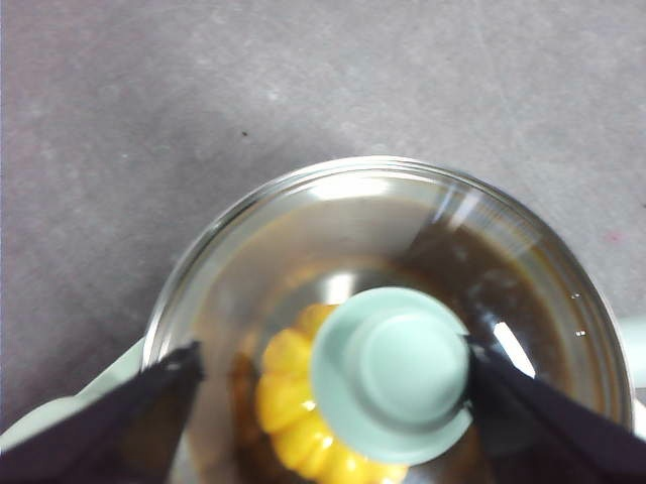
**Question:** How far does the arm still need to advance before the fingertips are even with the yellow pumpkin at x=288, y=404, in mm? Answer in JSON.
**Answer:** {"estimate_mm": 39}

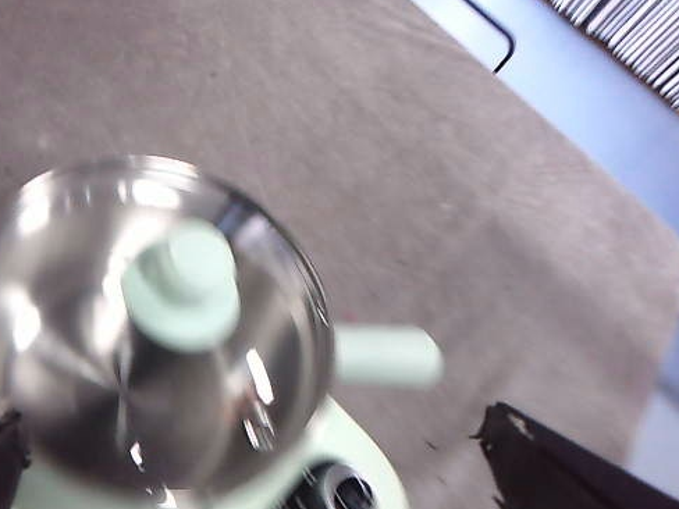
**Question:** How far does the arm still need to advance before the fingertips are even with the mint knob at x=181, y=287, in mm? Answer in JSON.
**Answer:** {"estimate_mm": 116}

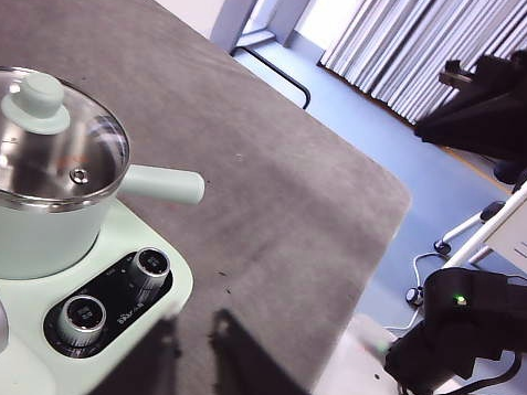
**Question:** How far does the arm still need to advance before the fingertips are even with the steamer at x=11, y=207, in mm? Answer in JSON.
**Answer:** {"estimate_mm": 211}

